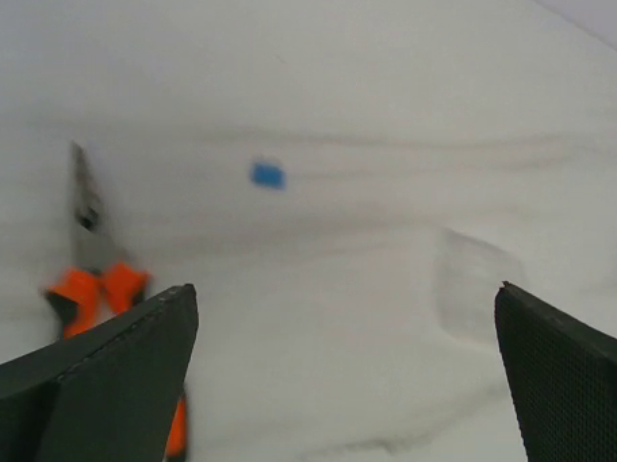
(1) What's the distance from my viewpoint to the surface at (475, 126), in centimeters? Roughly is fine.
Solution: 40 cm
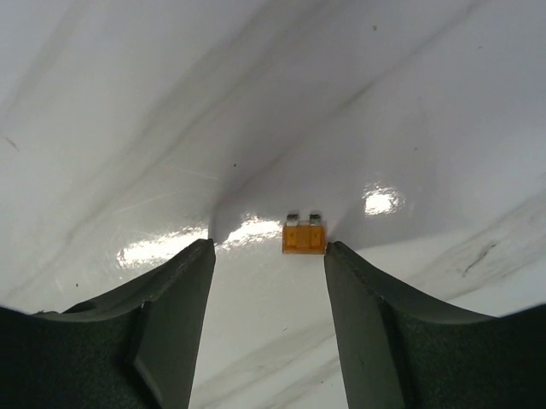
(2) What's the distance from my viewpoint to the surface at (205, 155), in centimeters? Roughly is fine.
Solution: 14 cm
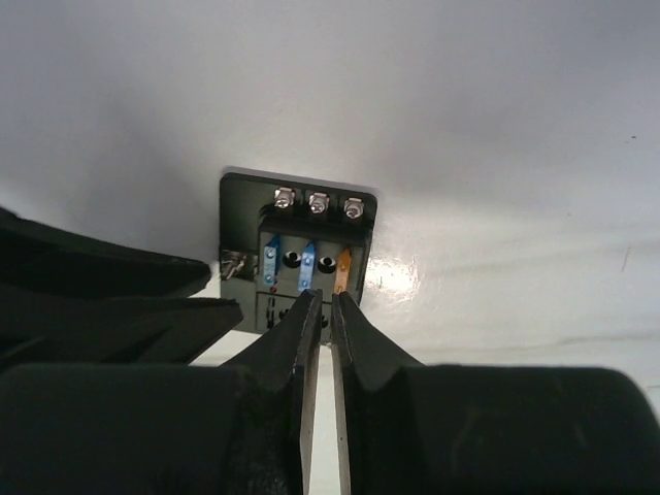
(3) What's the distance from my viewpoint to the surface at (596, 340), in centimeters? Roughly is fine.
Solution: 20 cm
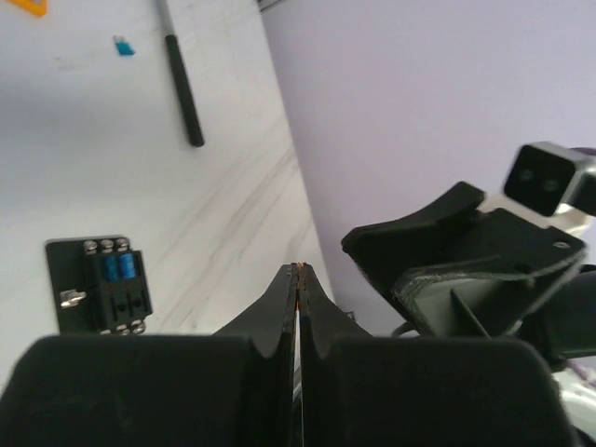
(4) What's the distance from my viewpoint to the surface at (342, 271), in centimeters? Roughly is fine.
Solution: 78 cm
